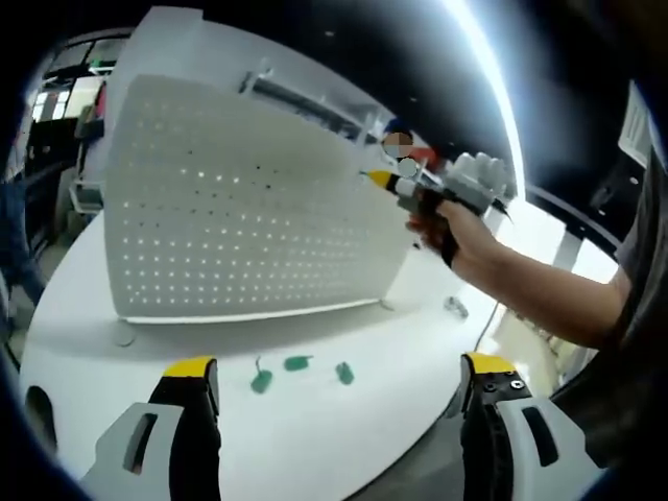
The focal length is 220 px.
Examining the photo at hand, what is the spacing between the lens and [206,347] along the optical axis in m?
0.297

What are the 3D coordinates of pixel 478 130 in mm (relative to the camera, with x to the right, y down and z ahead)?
(2271, -1989, 2607)

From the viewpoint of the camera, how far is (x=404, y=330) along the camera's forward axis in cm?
57.5

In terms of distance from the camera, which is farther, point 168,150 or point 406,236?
point 406,236

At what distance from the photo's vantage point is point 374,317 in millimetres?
587

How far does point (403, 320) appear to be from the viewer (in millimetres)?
624

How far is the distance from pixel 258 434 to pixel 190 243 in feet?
0.918

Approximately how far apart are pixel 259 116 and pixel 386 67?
9.568 ft

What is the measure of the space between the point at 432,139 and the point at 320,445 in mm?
4674

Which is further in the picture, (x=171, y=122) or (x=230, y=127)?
(x=230, y=127)

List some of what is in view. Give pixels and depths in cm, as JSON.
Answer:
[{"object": "round white table", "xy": [313, 438], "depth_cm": 22.5}, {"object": "white pegboard mounting plate", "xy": [240, 209], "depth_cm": 29.7}]

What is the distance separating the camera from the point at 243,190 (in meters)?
0.286

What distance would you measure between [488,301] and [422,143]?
380.4 cm

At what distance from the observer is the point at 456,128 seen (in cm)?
288.4

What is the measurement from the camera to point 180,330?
0.296m

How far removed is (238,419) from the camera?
0.212 meters

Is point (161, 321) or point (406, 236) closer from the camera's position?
point (161, 321)

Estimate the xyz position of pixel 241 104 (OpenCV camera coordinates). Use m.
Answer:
(-0.123, -0.194, 0.219)
